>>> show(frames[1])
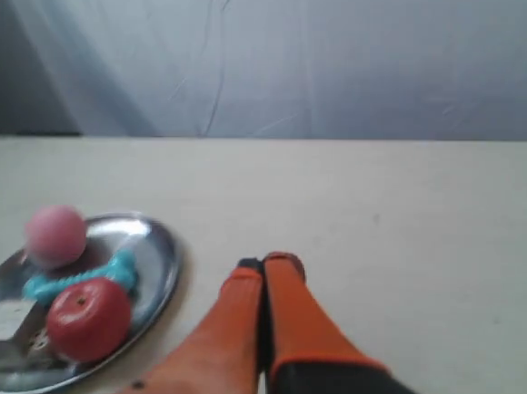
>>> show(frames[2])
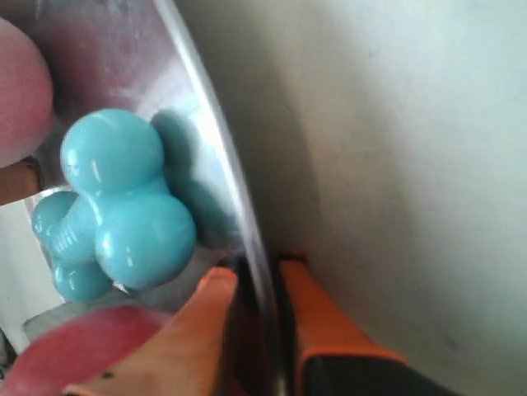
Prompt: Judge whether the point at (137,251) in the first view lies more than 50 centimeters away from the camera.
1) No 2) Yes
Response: 2

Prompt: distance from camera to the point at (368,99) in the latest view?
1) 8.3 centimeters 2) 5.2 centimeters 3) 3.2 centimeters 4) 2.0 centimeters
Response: 1

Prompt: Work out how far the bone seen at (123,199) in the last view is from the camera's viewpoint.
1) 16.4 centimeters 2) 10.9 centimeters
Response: 2

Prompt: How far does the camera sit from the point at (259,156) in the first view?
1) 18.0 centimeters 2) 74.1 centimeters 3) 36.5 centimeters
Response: 2

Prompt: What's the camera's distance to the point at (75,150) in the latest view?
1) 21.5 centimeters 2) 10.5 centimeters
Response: 2

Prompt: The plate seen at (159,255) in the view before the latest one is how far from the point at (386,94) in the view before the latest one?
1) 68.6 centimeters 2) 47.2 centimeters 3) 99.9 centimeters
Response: 2

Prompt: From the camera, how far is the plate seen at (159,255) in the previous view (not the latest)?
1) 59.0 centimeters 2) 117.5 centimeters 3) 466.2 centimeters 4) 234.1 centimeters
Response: 1

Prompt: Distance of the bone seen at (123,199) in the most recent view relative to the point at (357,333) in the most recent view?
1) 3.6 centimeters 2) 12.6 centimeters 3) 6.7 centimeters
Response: 3

